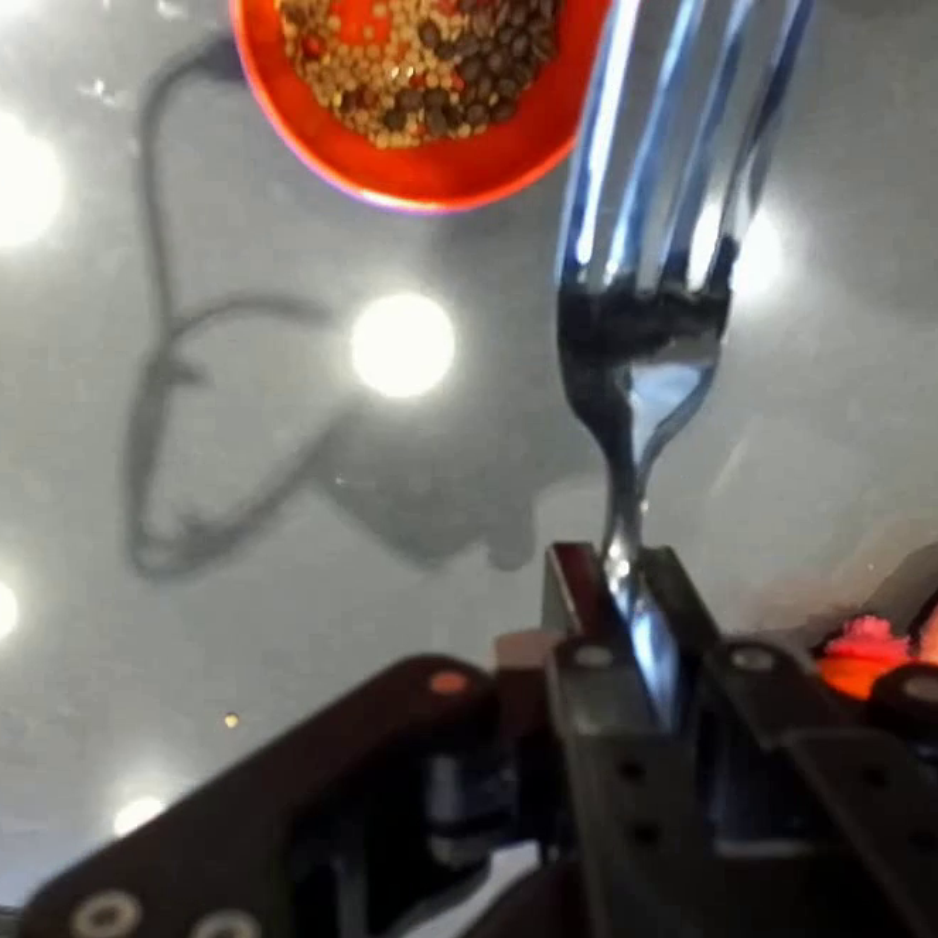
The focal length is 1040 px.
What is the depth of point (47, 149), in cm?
38.4
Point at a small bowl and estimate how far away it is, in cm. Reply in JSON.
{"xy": [453, 174], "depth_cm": 39.1}
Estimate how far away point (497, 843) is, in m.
0.125
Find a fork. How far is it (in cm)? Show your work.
Position in the image: (641, 313)
Edge pixels: (557, 326), (719, 356)
Size in the image = √((719 - 557)² + (356 - 326)²) = 165 px
True size ≈ 2.5 cm
Depth = focal length · true size / size in the image = 1040 · 2.5 / 165 = 15.8 cm
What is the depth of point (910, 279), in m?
0.496
